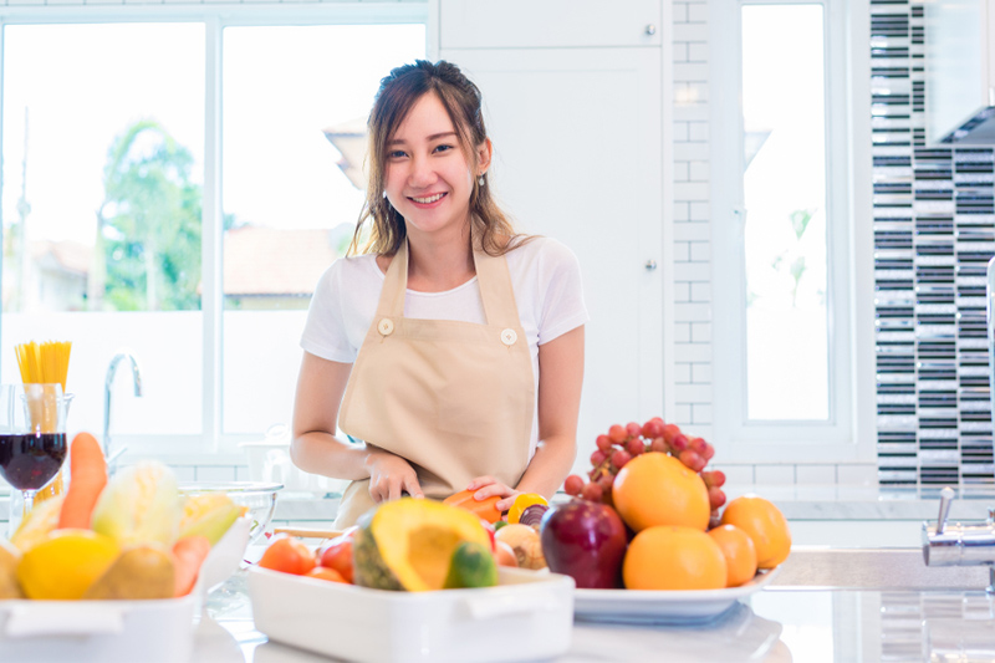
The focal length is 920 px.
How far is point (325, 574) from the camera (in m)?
0.707
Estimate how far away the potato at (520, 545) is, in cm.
84.8
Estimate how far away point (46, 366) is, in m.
1.395
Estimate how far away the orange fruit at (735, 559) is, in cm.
81.0
